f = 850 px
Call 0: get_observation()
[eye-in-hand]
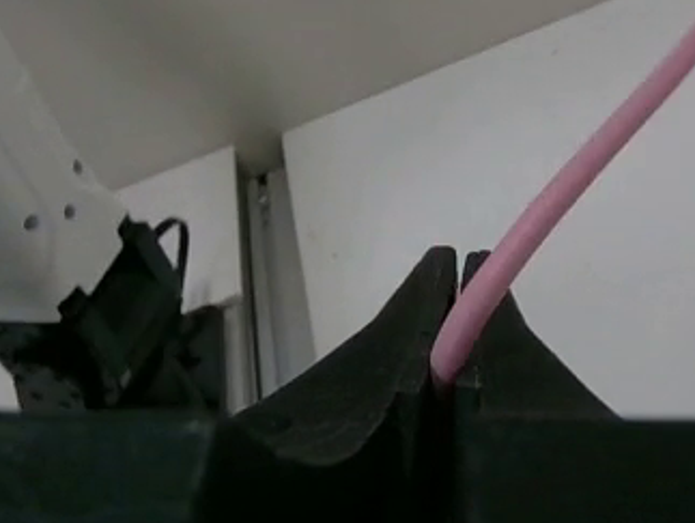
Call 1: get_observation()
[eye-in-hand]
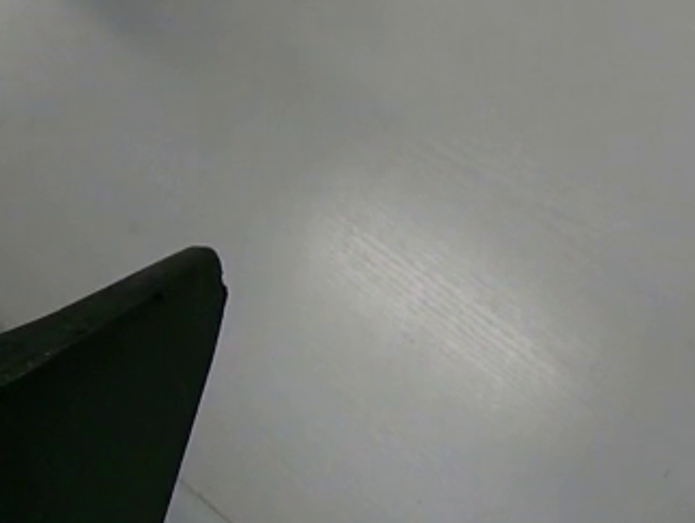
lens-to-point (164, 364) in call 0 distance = 47.9 cm
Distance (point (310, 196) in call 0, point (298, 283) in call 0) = 9.0 cm
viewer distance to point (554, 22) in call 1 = 45.9 cm
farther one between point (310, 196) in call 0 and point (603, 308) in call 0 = Point (310, 196) in call 0
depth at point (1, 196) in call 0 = 36.8 cm
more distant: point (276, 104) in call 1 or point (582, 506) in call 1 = Point (276, 104) in call 1
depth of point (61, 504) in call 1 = 10.6 cm
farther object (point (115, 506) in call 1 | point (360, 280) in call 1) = Point (360, 280) in call 1
